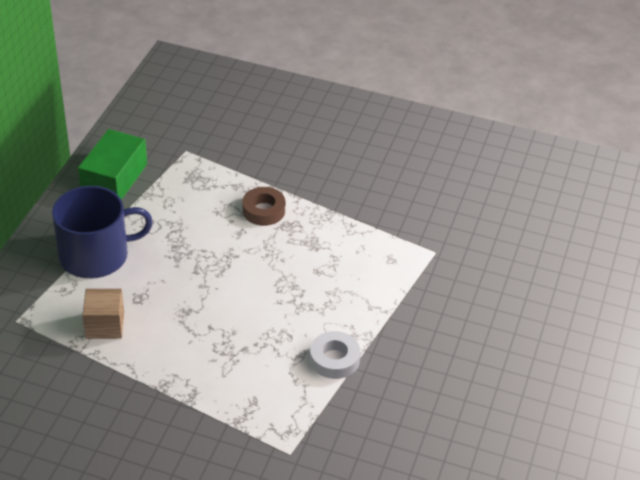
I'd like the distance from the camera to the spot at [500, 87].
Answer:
323 centimetres.
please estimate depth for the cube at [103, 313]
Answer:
163 centimetres.
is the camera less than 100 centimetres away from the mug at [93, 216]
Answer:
No.
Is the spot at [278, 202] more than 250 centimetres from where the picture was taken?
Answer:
No.
